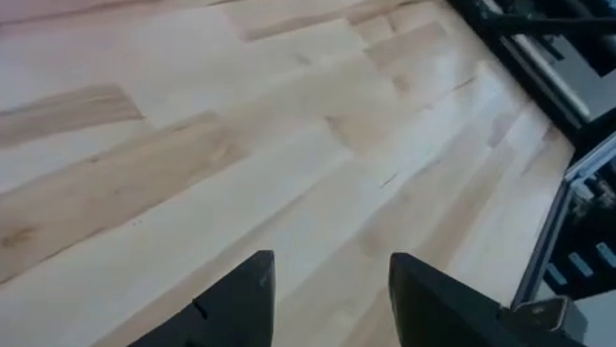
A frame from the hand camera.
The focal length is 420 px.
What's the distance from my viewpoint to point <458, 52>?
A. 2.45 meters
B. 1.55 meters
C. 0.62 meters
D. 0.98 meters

C. 0.62 meters

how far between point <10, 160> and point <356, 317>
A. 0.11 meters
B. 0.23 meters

B. 0.23 meters

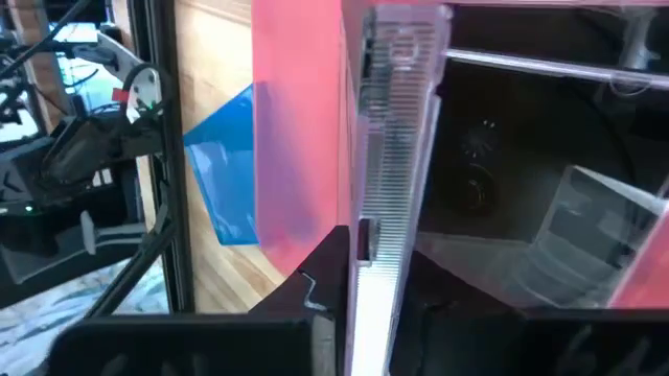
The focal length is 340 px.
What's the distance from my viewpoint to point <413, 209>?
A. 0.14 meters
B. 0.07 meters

B. 0.07 meters

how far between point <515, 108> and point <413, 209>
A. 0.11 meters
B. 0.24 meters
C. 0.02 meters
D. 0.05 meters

A. 0.11 meters

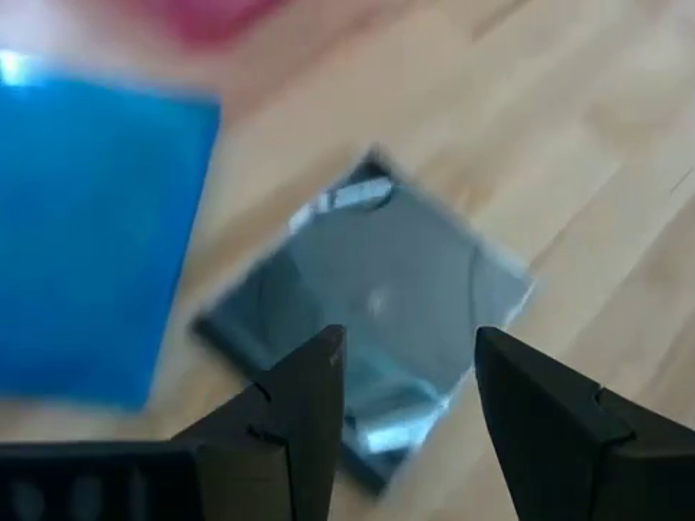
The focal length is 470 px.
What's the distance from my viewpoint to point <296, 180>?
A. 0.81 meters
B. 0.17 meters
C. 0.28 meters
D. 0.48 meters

C. 0.28 meters

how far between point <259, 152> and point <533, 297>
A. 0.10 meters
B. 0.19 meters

B. 0.19 meters

